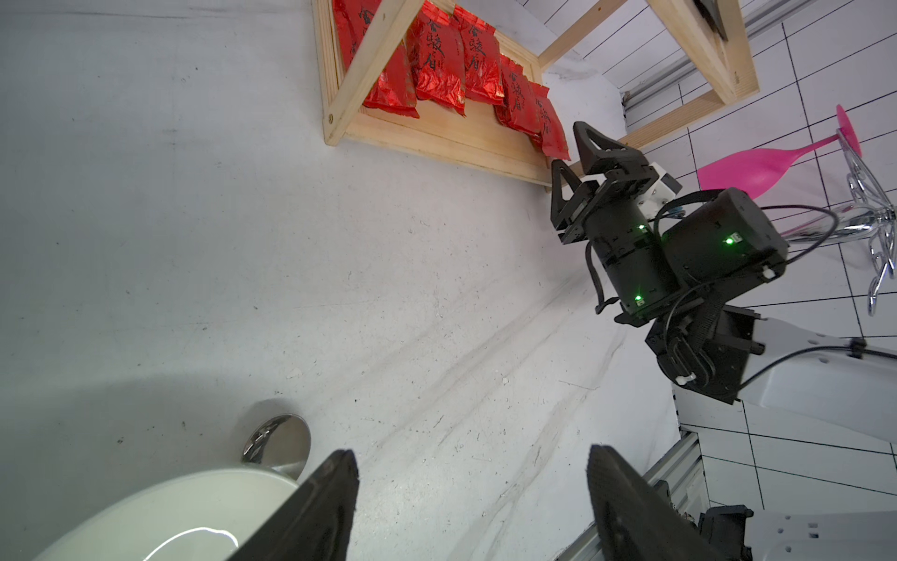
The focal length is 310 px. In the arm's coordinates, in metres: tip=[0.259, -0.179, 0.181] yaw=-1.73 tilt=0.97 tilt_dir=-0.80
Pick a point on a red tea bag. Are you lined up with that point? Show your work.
Red tea bag: at (390, 96)
Going straight down, the gripper lands at: (306, 409)
Offset right in the image ≈ 0.027 m
Offset up in the image ≈ 0.226 m
Image right, in the arm's axes = (cos(yaw), sin(yaw)) = (cos(-1.73), sin(-1.73)) = (-0.159, -0.987)
Image up, in the arm's axes = (-sin(yaw), cos(yaw)) = (0.987, -0.159)
Move = offset right × image right + offset up × image up = 0.027 × (-0.159, -0.987) + 0.226 × (0.987, -0.159) = (0.219, -0.063) m
Target = tip + move = (0.259, -0.179) + (0.219, -0.063) = (0.478, -0.242) m
Length of the move = √(0.219² + (-0.063)²) = 0.228 m
Lined up (within 0.02 m)? 0.228 ≥ 0.02, so no
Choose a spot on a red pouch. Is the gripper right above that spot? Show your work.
Red pouch: at (478, 33)
Going straight down, the gripper lands at: (306, 409)
Offset right in the image ≈ 0.112 m
Offset up in the image ≈ 0.341 m
Image right, in the arm's axes = (cos(yaw), sin(yaw)) = (cos(-1.73), sin(-1.73)) = (-0.159, -0.987)
Image up, in the arm's axes = (-sin(yaw), cos(yaw)) = (0.987, -0.159)
Move = offset right × image right + offset up × image up = 0.112 × (-0.159, -0.987) + 0.341 × (0.987, -0.159) = (0.319, -0.165) m
Target = tip + move = (0.259, -0.179) + (0.319, -0.165) = (0.578, -0.344) m
Length of the move = √(0.319² + (-0.165)²) = 0.359 m
Lined up (within 0.02 m)? 0.359 ≥ 0.02, so no
